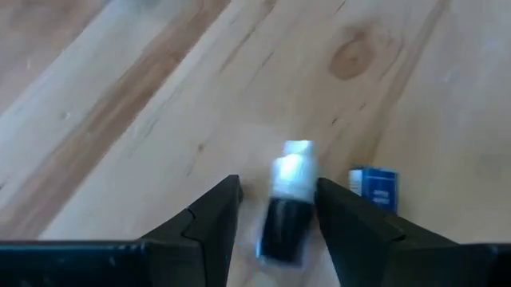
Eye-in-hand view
Along the camera's viewing axis, the dark bottle at pixel (287, 215) is 3.9 inches out.
The width of the dark bottle at pixel (287, 215) is 0.7 inches.
At full length, the dark bottle at pixel (287, 215) measures close to 2.0 inches.
